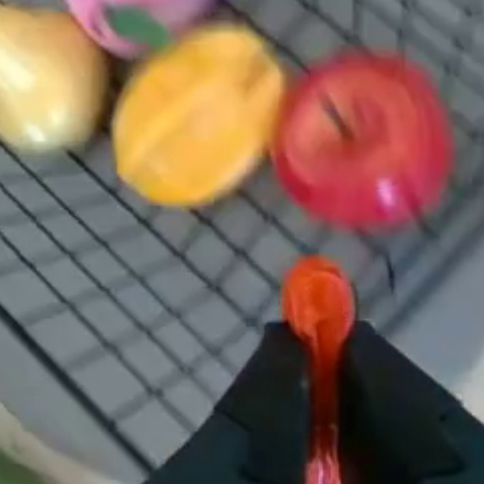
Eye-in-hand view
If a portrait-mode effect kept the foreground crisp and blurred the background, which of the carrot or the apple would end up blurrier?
the apple
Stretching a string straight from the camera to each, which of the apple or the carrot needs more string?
the apple
